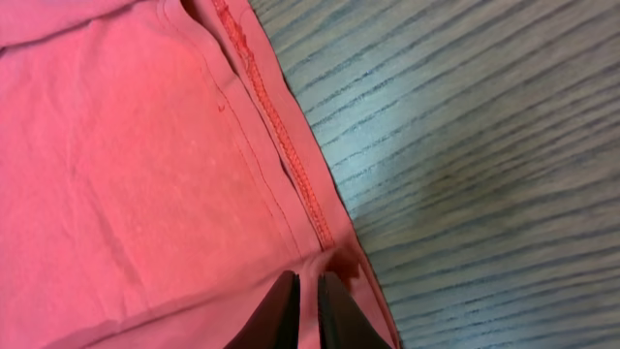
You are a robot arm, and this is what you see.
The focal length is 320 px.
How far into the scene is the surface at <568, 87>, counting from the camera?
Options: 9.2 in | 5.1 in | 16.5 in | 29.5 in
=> 5.1 in
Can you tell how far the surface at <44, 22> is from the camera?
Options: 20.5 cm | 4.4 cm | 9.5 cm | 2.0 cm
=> 20.5 cm
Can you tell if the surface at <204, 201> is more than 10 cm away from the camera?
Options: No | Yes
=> Yes
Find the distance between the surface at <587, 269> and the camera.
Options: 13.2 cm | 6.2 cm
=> 13.2 cm
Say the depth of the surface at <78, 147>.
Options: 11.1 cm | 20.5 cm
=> 20.5 cm
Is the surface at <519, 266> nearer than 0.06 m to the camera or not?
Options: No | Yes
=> No
